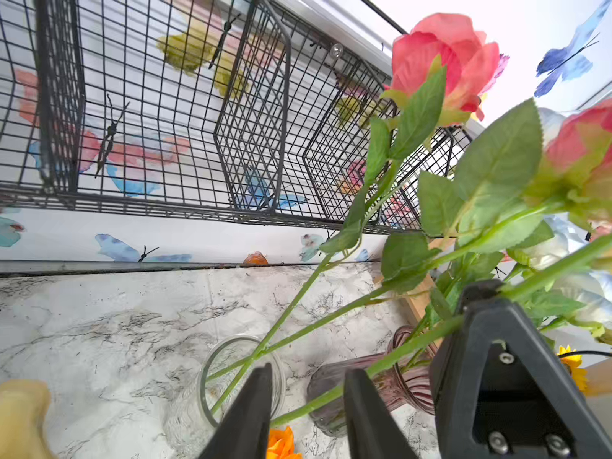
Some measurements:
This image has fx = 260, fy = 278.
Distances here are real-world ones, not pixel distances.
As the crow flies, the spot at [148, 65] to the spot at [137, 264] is 29.9 cm.
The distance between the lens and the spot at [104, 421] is 29.5 cm.
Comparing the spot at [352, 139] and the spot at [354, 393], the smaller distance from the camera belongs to the spot at [354, 393].
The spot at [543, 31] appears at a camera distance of 34.8 cm.
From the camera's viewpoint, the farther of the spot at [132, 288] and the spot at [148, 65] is the spot at [132, 288].
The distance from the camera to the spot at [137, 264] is 42.1 cm.
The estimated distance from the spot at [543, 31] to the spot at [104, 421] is 72.0 cm.
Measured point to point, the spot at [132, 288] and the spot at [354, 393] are 42.1 cm apart.
